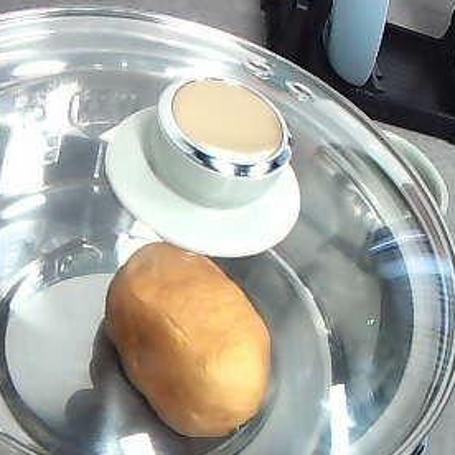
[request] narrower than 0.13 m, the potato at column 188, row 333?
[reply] yes
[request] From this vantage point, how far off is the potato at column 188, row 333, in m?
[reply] 0.312
